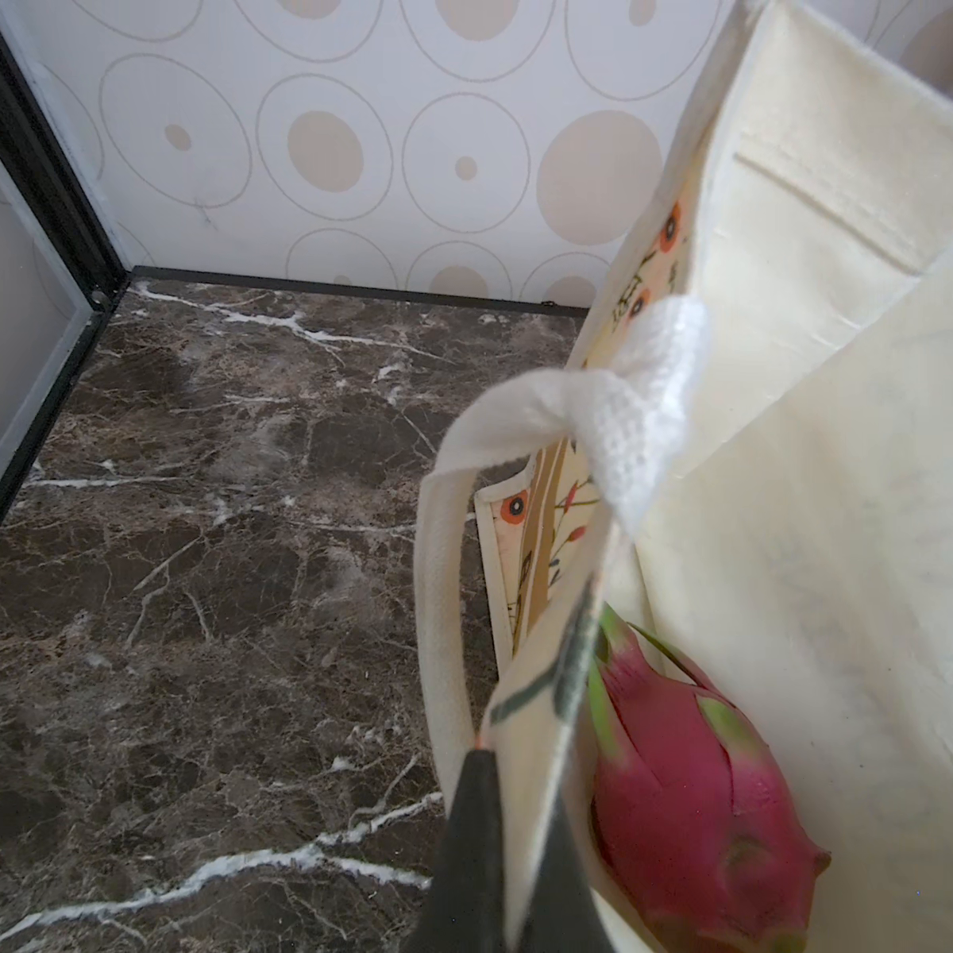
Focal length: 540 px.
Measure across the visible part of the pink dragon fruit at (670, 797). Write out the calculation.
Actual size ≈ 8.1 cm
Edge pixels: (596, 840), (765, 744)
Size in the image = √((765 − 596)² + (840 − 744)²) = 194 px
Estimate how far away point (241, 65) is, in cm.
37.7
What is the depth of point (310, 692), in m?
0.307
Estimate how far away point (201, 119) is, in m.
0.403
